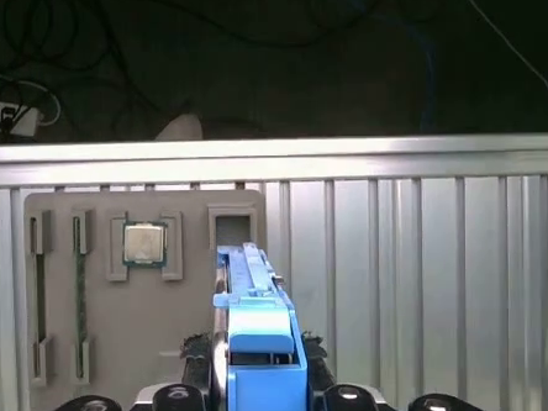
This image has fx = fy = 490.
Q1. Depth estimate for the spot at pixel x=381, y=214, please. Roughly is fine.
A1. Looks like 45 cm.

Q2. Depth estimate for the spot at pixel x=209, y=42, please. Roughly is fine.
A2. Looks like 120 cm.

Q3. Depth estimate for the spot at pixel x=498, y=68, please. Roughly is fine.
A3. Looks like 131 cm.

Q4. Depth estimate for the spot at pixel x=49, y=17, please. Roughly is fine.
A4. Looks like 115 cm.

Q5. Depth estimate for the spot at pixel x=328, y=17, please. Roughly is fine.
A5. Looks like 124 cm.

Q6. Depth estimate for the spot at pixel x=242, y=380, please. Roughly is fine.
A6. Looks like 13 cm.

